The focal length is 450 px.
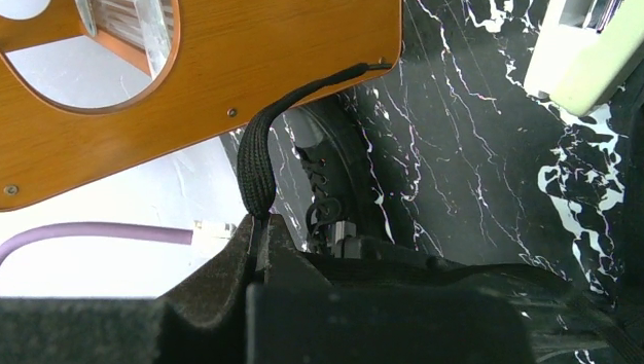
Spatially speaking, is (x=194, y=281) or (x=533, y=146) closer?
(x=194, y=281)

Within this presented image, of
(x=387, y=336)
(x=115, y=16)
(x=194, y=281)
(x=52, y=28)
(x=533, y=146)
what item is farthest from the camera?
(x=52, y=28)

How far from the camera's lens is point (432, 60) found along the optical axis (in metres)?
0.341

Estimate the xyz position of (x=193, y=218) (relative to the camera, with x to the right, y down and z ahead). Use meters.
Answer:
(-0.231, 0.065, 0.786)

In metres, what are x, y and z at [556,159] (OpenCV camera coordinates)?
(0.148, -0.014, 0.295)

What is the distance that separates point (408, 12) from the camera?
341 millimetres

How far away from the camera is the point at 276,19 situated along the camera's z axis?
0.921 feet

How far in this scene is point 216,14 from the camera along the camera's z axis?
255 mm

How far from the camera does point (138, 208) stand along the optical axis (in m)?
0.742

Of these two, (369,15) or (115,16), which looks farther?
(115,16)

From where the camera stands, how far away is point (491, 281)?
0.716ft

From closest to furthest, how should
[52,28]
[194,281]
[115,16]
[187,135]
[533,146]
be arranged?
[194,281] → [187,135] → [533,146] → [115,16] → [52,28]

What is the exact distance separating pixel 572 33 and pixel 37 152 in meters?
0.283

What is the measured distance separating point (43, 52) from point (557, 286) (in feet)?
2.558

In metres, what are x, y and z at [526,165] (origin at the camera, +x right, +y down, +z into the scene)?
(0.138, -0.012, 0.313)

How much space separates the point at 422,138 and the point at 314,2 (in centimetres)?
15.0

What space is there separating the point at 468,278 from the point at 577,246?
133 millimetres

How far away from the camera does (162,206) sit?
76.1 centimetres

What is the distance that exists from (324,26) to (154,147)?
14.1 centimetres

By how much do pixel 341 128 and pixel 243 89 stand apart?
6.41 inches

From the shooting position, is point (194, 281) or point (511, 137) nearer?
point (194, 281)

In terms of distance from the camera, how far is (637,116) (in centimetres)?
21.2

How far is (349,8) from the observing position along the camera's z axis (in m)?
0.314
